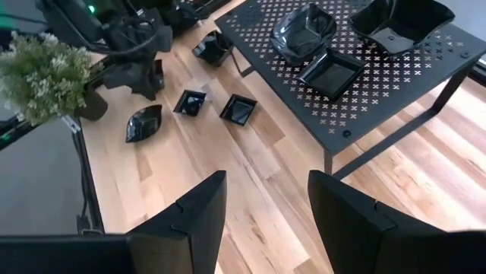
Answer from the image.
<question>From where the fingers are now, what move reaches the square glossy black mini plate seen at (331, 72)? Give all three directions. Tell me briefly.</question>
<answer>9.7 cm right, 2.2 cm up and 23.1 cm forward in the gripper frame.</answer>
